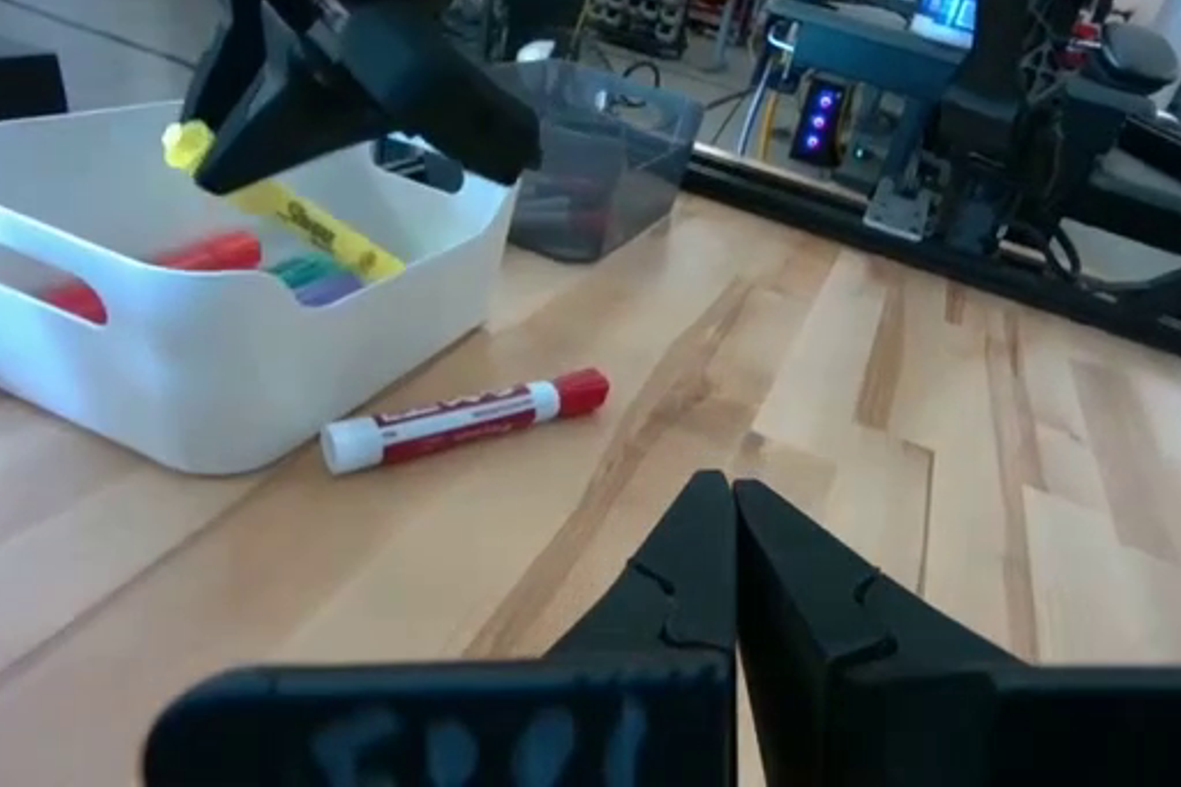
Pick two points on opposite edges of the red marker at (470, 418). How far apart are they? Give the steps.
True span ≈ 11.8 cm
Edge pixels: (323, 452), (608, 387)
Span in the image = √((608 - 323)² + (452 - 387)²) = 292 px
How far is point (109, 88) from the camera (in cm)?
284.9
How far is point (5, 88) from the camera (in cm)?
244.8
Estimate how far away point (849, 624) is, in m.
0.07
